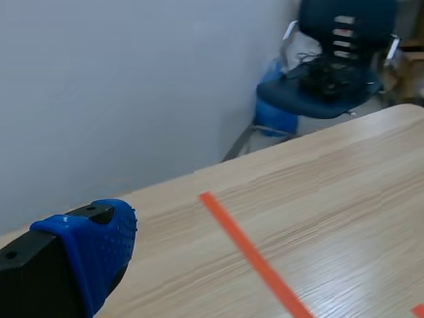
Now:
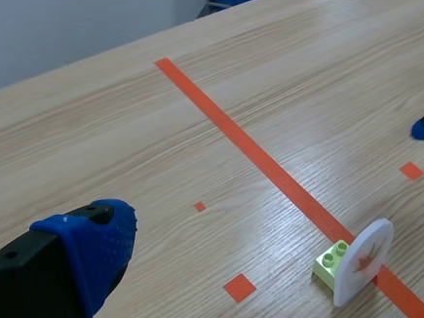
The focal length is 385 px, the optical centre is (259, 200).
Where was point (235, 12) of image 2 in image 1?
[273, 151]
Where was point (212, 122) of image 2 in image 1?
[242, 254]
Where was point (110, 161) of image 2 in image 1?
[151, 285]
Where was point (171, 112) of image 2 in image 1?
[207, 242]
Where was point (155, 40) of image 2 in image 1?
[201, 175]
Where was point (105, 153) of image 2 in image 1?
[148, 277]
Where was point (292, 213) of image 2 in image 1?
out of view
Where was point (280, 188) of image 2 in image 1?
out of view
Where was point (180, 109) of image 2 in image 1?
[216, 240]
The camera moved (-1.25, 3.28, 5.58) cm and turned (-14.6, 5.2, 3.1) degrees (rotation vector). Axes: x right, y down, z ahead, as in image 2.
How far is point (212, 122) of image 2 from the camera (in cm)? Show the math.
In image 1: (242, 254)
Lens distortion: small
With the camera's turn undone = (242, 254) rotated by (14.6, -5.2, -3.1) degrees = (207, 157)
Shift in y = 157 − 122 = 35 px
Pixels from centre = 157 − 200 = -43 px
Depth = (focal length × move down − pixels from centre × move ahead) / shift = (385 × 3.28 − (-43) × 5.58) / 35 = (1262.8 − (-239.94)) / 35 = 1502.74 / 35 = 42.9 cm
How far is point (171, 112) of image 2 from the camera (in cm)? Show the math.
In image 1: (207, 242)
Lens distortion: small
With the camera's turn undone = (207, 242) rotated by (14.6, -5.2, -3.1) degrees = (170, 147)
Shift in y = 147 − 112 = 35 px
Pixels from centre = 147 − 200 = -53 px
Depth = (focal length × move down − pixels from centre × move ahead) / shift = (385 × 3.28 − (-53) × 5.58) / 35 = (1262.8 − (-295.74)) / 35 = 1558.54 / 35 = 44.5 cm
